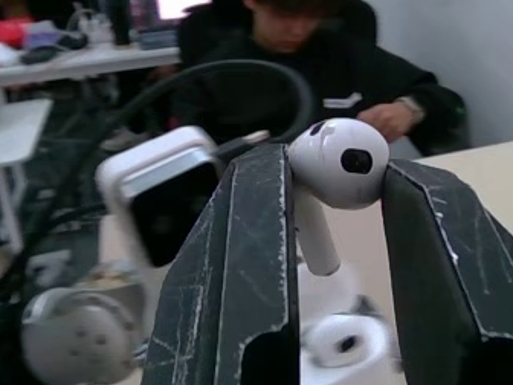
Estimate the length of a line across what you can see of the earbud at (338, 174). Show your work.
Physical size ~ 1.5 cm
Edge pixels: (338, 119), (338, 208)
Size in pixels = 208 - 119 = 89 px
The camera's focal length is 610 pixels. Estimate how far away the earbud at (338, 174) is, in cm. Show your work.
Depth = focal length * physical size / size in pixels = 610 * 1.5 / 89 = 10.3 cm
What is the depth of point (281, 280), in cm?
6.4
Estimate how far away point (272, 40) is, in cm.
126.4
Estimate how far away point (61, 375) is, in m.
0.321
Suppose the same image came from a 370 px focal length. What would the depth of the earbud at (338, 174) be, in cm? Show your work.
Depth = focal length * physical size / size in pixels = 370 * 1.5 / 89 = 6.2 cm
